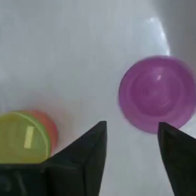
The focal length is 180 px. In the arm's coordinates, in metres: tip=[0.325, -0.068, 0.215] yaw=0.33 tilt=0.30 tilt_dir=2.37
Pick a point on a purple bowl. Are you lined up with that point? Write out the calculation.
Purple bowl: at (158, 94)
Spot straight below the gripper: (139, 99)
Error right in the image ≈ 0.034 m
Error up in the image ≈ 0.009 m
Image right, in the arm's axes = (cos(yaw), sin(yaw)) = (cos(0.33), sin(0.33)) = (0.946, 0.324)
Image up, in the arm's axes = (-sin(yaw), cos(yaw)) = (-0.324, 0.946)
Move = error right × image right + error up × image up = 0.034 × (0.946, 0.324) + 0.009 × (-0.324, 0.946) = (0.029, 0.020) m
Goal = tip + move = (0.325, -0.068) + (0.029, 0.020) = (0.354, -0.048) m
Distance to move = √(0.029² + 0.020²) = 0.035 m
Lined up (within 0.02 m)? 0.035 ≥ 0.02, so no
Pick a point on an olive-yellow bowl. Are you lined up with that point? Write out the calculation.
Olive-yellow bowl: at (14, 137)
Spot straight below the gripper: (139, 99)
Error right in the image ≈ -0.233 m
Error up in the image ≈ -0.073 m
Image right, in the arm's axes = (cos(yaw), sin(yaw)) = (cos(0.33), sin(0.33)) = (0.946, 0.324)
Image up, in the arm's axes = (-sin(yaw), cos(yaw)) = (-0.324, 0.946)
Move = error right × image right + error up × image up = -0.233 × (0.946, 0.324) + (-0.073) × (-0.324, 0.946) = (-0.197, -0.145) m
Goal = tip + move = (0.325, -0.068) + (-0.197, -0.145) = (0.128, -0.213) m
Distance to move = √((-0.197)² + (-0.145)²) = 0.245 m
Lined up (within 0.02 m)? 0.245 ≥ 0.02, so no
